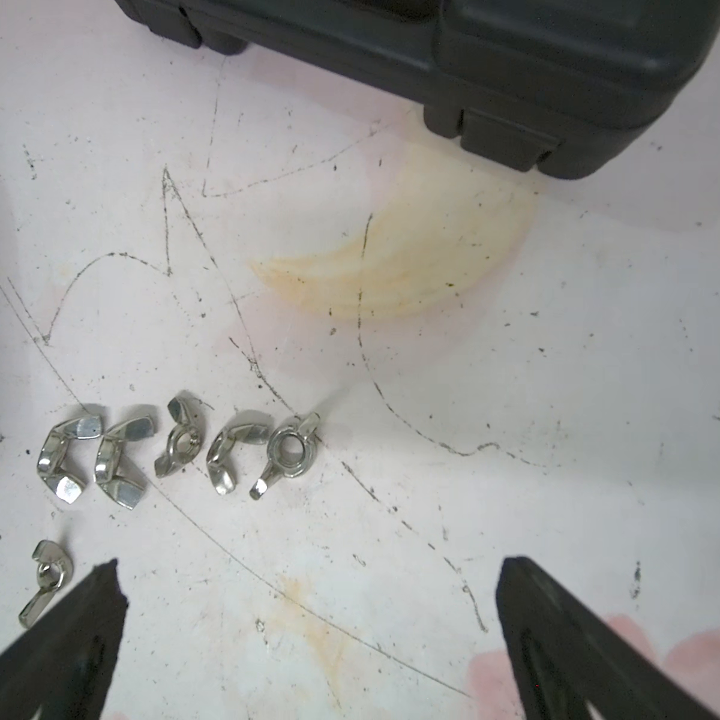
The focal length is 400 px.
> how much left or right till im lined up with the black case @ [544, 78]
(Unit: centimetres) No need to be exact. Reply in plain English.
7 cm right, more or less.
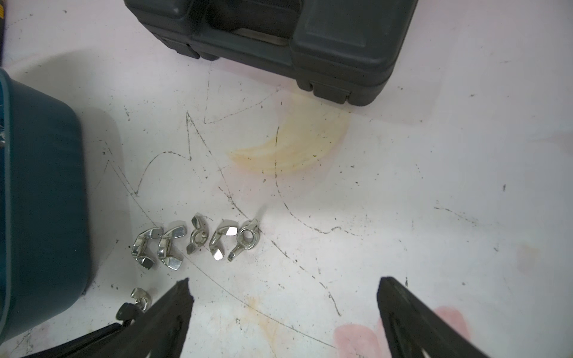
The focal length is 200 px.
> how much left or right till im lined up with the teal storage box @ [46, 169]
(Unit: centimetres) No need to be exact. Reply in plain English.
23 cm left, more or less.
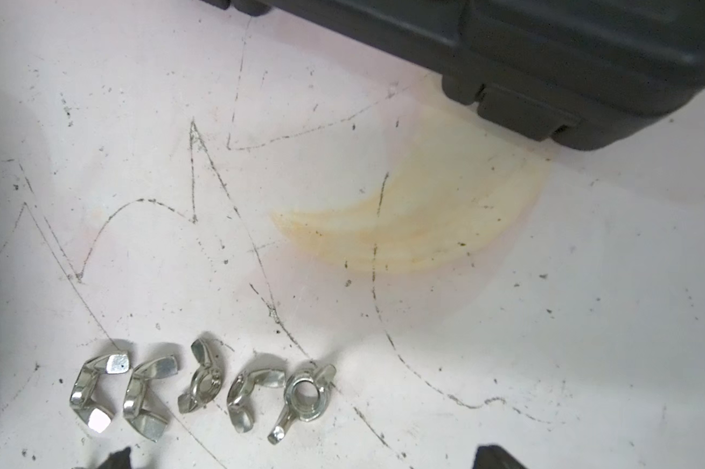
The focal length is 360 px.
> how much left or right till im lined up with the black case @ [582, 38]
(Unit: centimetres) No need to be exact. Reply in plain English.
8 cm right, more or less.
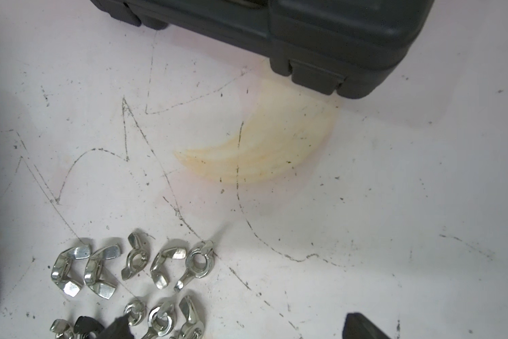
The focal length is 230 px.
> how much left or right till im lined up with the black case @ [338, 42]
(Unit: centimetres) No need to be exact. Reply in plain English.
5 cm right, more or less.
